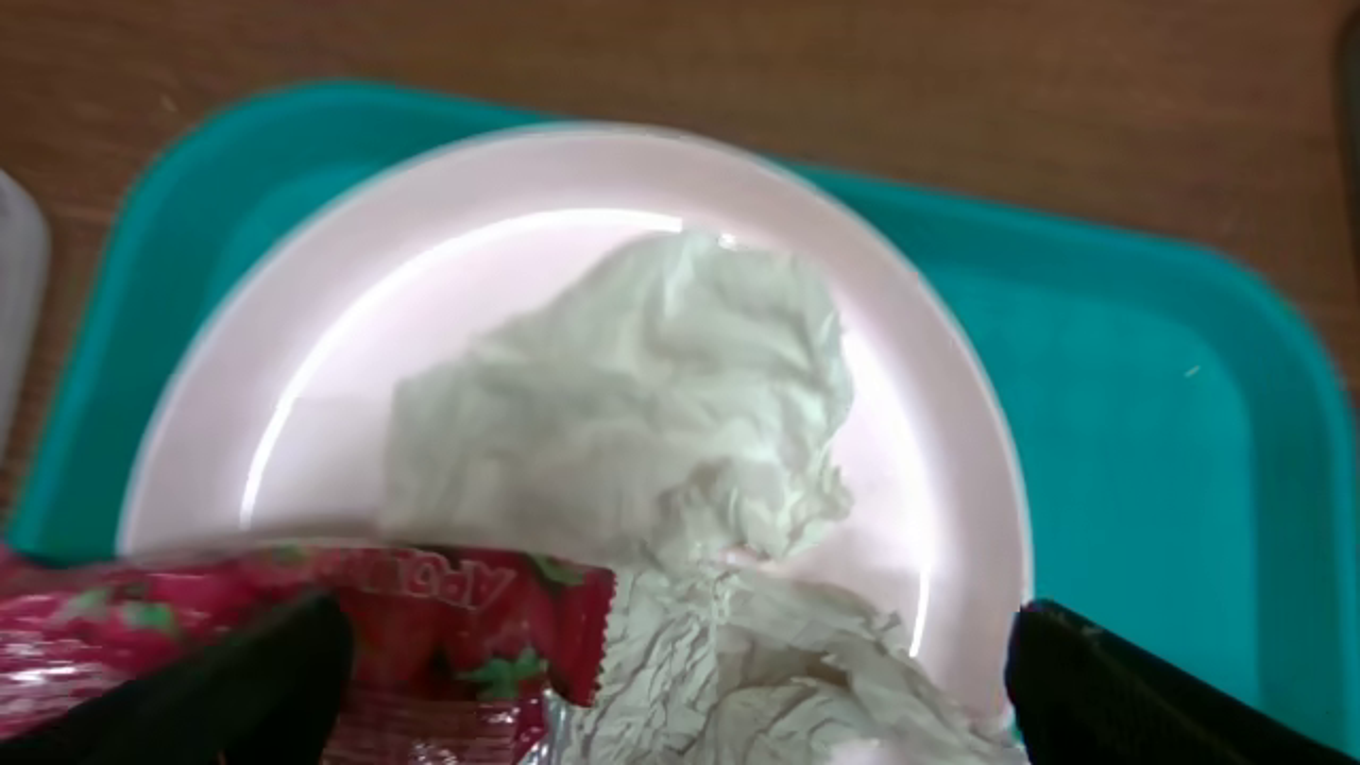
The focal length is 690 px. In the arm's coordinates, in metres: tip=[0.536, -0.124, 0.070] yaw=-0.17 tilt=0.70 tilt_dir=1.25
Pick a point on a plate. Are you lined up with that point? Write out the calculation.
Plate: pixel (460, 236)
Spot straight below the gripper: (640, 596)
Error right in the picture ≈ -0.044 m
Error up in the picture ≈ 0.080 m
Picture right, in the arm's axes = (cos(yaw), sin(yaw)) = (cos(-0.17), sin(-0.17)) = (0.986, -0.169)
Picture up, in the arm's axes = (-sin(yaw), cos(yaw)) = (0.169, 0.986)
Move = error right * picture right + error up * picture up = -0.044 * (0.986, -0.169) + 0.080 * (0.169, 0.986) = (-0.030, 0.086) m
New position = tip + move = (0.536, -0.124) + (-0.030, 0.086) = (0.506, -0.038) m
Distance to move = sqrt((-0.030)^2 + 0.086^2) = 0.091 m
Lined up (within 0.02 m)? 0.091 >= 0.02, so no
